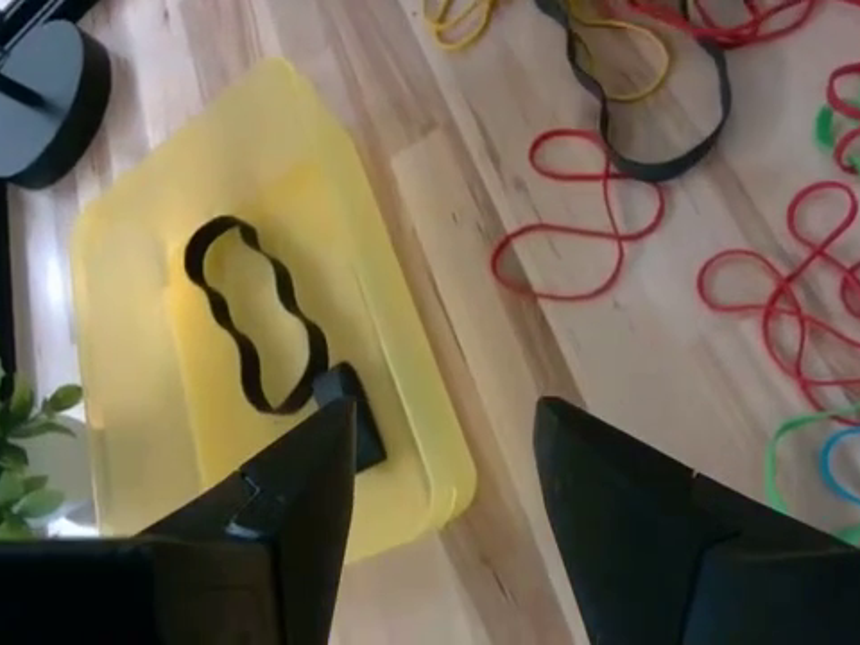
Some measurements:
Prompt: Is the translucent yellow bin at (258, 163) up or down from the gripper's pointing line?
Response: Up

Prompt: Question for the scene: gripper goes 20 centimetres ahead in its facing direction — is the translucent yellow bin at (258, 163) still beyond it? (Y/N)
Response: Y

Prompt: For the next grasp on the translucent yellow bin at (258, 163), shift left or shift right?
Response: Left

